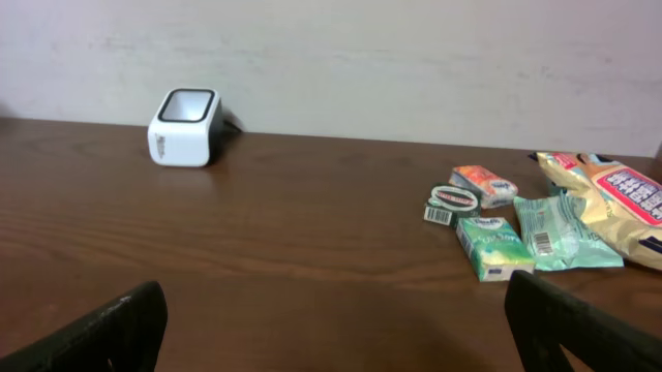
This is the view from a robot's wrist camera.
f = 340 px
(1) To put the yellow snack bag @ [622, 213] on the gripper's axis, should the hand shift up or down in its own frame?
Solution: down
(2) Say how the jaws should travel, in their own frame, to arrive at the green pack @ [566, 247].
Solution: right by 24 cm, down by 13 cm and forward by 21 cm
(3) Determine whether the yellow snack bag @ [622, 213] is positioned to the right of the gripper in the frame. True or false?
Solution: true
